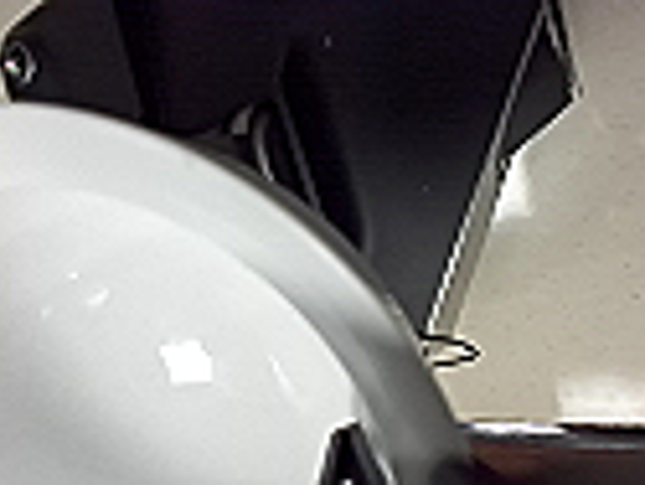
Query: the depth at the white bowl seen at (105, 337)? In inches, please. Return JSON.
Result: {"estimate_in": 6.0}
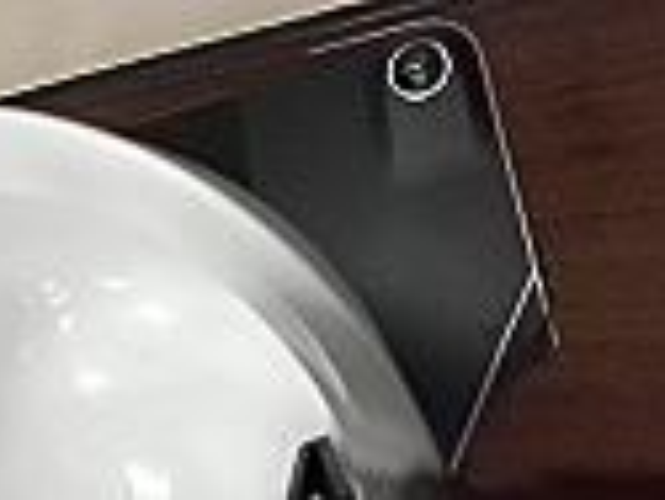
Query: the depth at the surface at (353, 82)? In inches, please. Return JSON.
Result: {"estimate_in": 17.6}
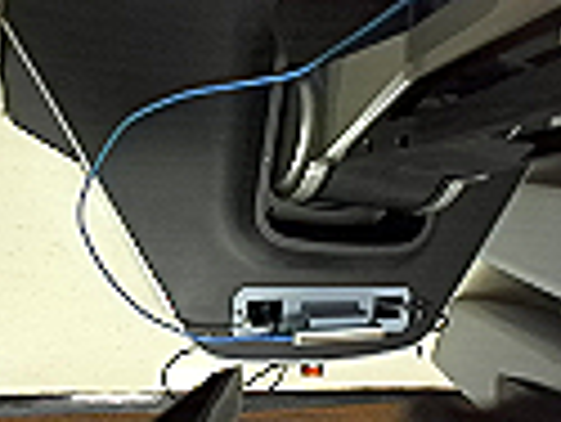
Query: the depth at the surface at (136, 92)? In inches, please. Return JSON.
Result: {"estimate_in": 14.2}
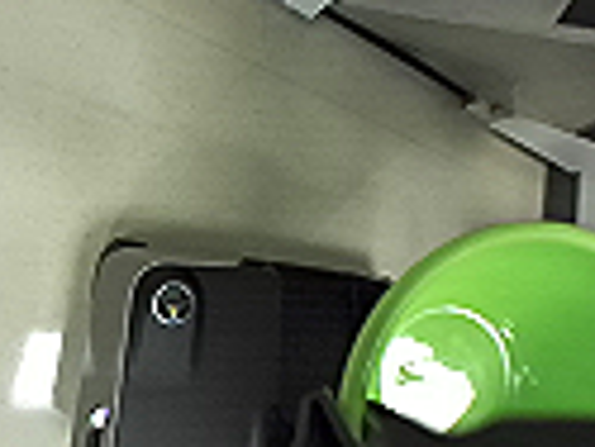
Query: the depth at the pale floor seen at (7, 178)? In inches, please. Return JSON.
Result: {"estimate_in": 27.6}
